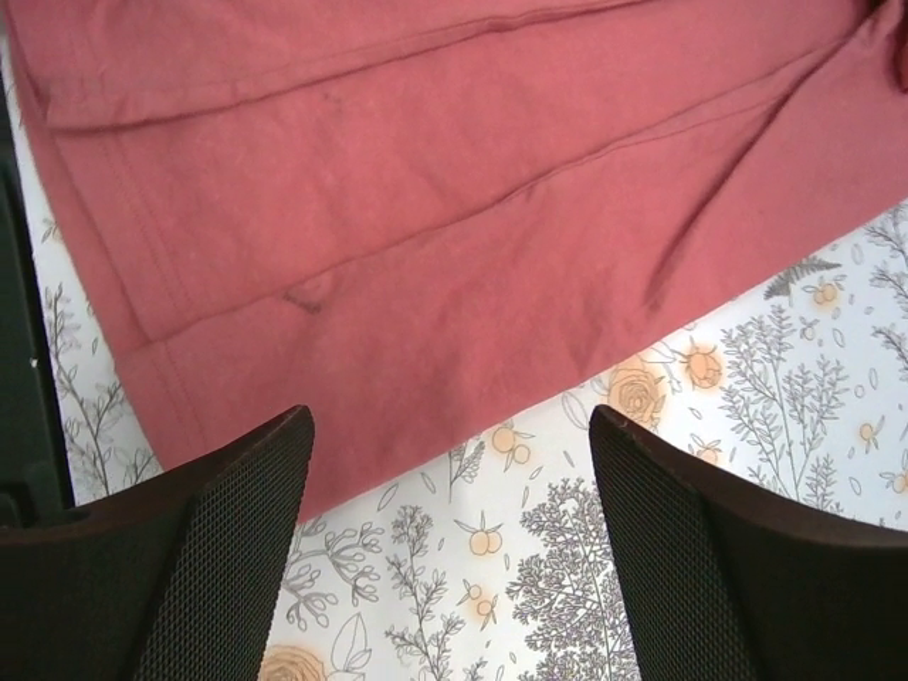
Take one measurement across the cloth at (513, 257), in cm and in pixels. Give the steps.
Real size ≈ 32.8 cm
Endpoints: (74, 257), (799, 257)
Size in the image = 799 - 74 = 725 px
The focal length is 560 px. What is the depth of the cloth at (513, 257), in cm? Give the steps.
Depth = focal length * real size / size in the image = 560 * 32.8 / 725 = 25.3 cm
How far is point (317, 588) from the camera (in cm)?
23.4
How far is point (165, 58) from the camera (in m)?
0.215
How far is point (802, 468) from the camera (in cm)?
28.5
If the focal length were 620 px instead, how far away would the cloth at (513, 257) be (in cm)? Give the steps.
Depth = focal length * real size / size in the image = 620 * 32.8 / 725 = 28.0 cm
